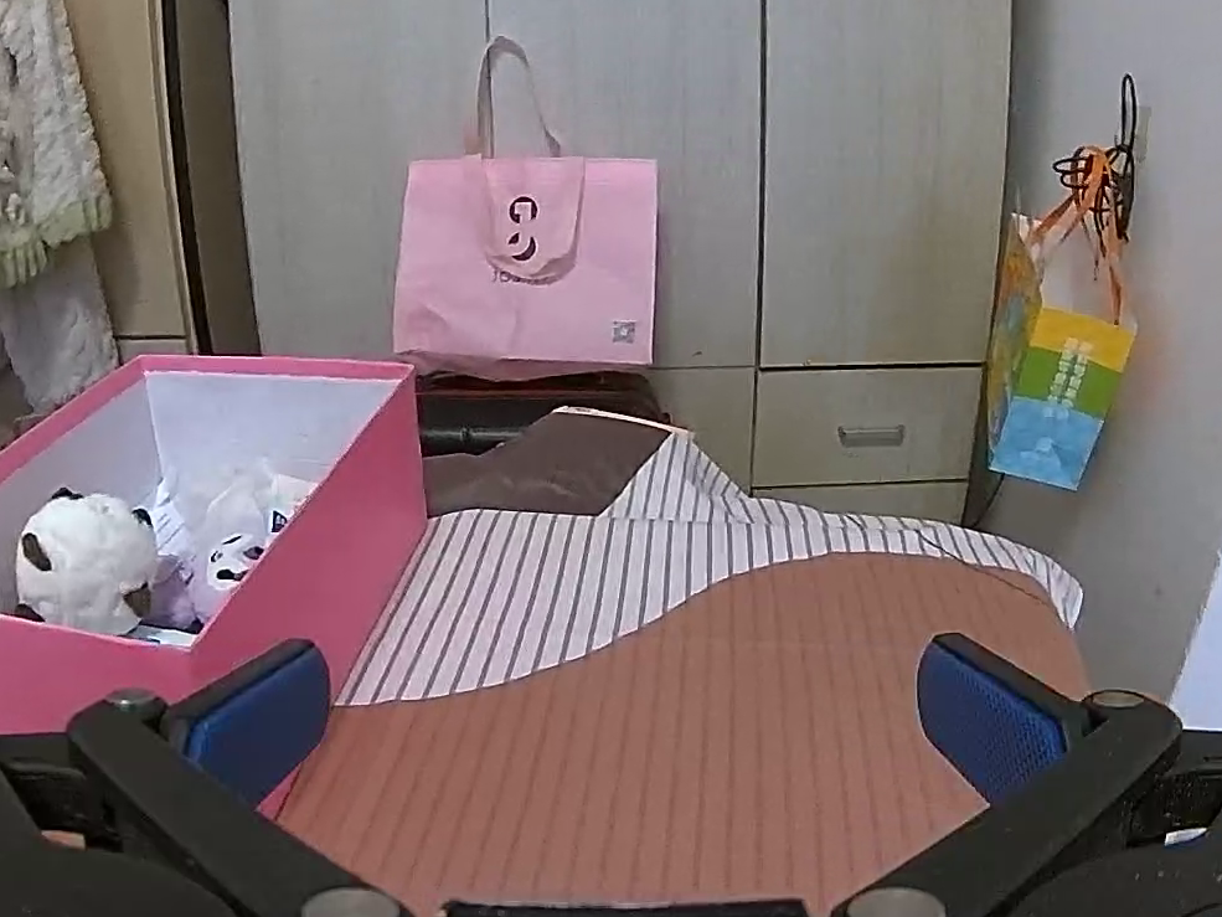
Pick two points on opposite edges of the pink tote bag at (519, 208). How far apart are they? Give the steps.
True size ≈ 30.9 cm
Edges: (405, 203), (657, 215)
Size in the image = √((657 - 405)² + (215 - 203)²) = 252 px
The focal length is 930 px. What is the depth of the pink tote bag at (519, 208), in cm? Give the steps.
Depth = focal length × true size / size in the image = 930 × 30.9 / 252 = 114.0 cm
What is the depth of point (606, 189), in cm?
107.9
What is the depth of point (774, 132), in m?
1.138
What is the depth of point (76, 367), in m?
1.265
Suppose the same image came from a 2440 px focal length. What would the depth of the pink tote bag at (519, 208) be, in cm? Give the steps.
Depth = focal length × true size / size in the image = 2440 × 30.9 / 252 = 299.2 cm
